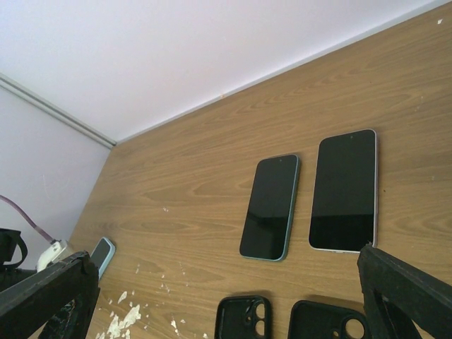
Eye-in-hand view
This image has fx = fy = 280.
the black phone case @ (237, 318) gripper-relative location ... right: 0.5 inches, down: 9.1 inches and forward: 5.7 inches
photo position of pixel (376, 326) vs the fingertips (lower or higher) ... lower
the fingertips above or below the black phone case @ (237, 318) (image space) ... above
